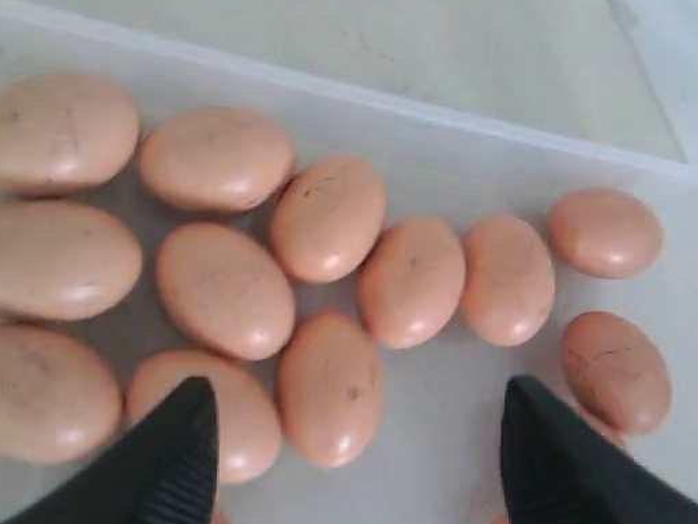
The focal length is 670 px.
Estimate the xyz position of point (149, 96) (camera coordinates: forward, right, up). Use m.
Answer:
(0.259, -0.076, 0.063)

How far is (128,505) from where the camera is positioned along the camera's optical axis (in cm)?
8.2

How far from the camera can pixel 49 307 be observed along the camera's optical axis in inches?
8.27

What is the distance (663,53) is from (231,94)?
25.0 centimetres

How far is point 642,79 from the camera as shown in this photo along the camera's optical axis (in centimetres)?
36.5

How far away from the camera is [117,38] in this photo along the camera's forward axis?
0.753ft

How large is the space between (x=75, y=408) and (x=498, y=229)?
17.5cm

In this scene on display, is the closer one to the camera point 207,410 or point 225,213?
point 207,410

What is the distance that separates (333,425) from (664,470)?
0.649 ft

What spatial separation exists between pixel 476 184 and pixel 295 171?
0.101 m

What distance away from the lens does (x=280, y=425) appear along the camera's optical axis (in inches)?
9.42

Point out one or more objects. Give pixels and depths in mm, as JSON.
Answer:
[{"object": "neighbour", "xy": [243, 410], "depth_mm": 224}]

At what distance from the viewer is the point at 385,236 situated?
0.868ft

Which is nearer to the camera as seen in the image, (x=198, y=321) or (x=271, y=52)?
(x=198, y=321)

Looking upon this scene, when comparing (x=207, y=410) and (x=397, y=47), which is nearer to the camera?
(x=207, y=410)

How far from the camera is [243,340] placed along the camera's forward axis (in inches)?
9.00

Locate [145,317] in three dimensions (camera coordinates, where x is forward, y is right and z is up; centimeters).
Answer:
(25.7, -7.7, -2.1)

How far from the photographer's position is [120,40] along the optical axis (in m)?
0.230
